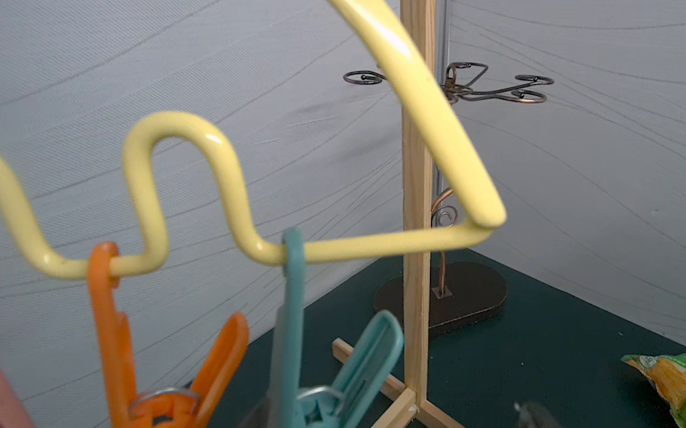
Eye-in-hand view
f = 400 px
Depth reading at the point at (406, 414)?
~44.2 cm
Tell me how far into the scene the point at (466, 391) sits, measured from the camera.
~48.3 cm
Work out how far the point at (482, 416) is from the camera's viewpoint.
~45.3 cm
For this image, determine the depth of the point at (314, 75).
~55.3 cm
